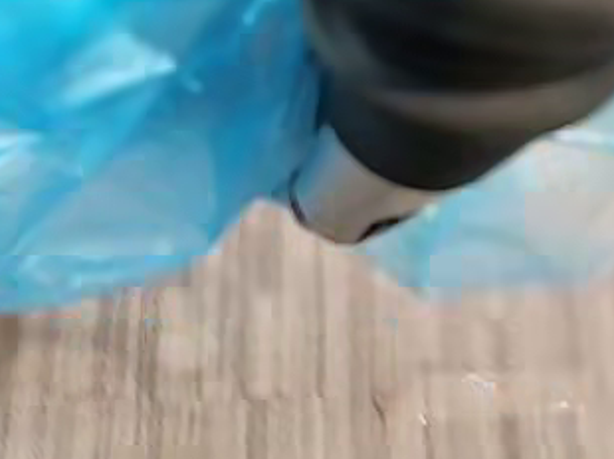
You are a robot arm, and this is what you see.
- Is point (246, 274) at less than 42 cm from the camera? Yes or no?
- no
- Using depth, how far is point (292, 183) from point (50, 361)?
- 53.9 cm
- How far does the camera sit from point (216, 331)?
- 65.7 cm
